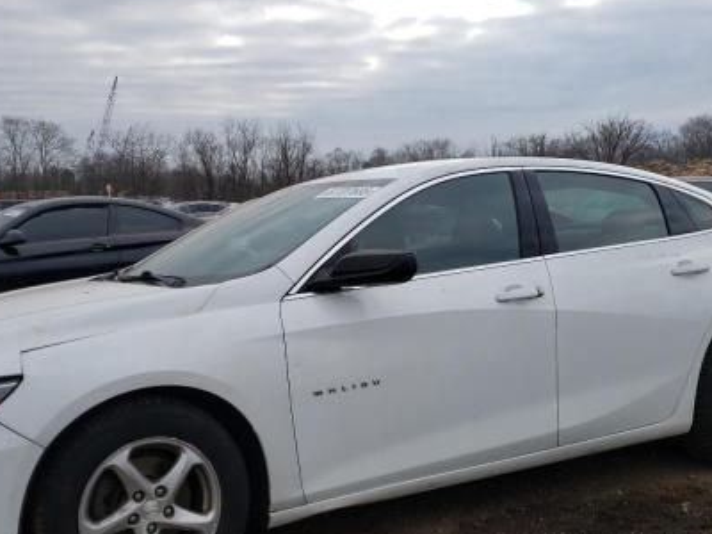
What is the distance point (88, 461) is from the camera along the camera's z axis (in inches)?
108

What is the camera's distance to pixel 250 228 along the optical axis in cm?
394

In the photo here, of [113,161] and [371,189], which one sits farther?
[113,161]

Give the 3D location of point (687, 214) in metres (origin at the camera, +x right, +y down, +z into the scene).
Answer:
(1.66, -0.26, 4.46)

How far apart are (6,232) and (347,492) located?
5.91m

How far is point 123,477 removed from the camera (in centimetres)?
282

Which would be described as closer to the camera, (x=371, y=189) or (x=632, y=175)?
(x=371, y=189)

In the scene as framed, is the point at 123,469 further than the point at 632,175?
No

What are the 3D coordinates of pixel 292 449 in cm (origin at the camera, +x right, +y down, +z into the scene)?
(-23, 67, 314)

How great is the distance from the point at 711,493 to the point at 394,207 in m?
2.01

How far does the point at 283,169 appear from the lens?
57.0m

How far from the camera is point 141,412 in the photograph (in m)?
2.86

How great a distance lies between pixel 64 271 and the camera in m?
8.02

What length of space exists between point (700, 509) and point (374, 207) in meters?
1.96

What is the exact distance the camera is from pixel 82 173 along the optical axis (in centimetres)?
7549

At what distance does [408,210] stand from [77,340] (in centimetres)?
149

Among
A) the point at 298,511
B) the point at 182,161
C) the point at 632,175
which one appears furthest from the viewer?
the point at 182,161

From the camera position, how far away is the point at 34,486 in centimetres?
272

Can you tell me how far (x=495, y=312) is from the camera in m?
3.62

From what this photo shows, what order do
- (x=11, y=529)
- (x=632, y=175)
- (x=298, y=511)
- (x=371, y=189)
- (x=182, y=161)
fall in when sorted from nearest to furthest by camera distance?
(x=11, y=529) < (x=298, y=511) < (x=371, y=189) < (x=632, y=175) < (x=182, y=161)

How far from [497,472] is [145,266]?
6.09 ft

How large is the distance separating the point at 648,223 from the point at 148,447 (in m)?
2.69

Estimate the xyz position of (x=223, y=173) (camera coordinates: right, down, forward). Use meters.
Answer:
(-9.32, -6.53, 61.20)
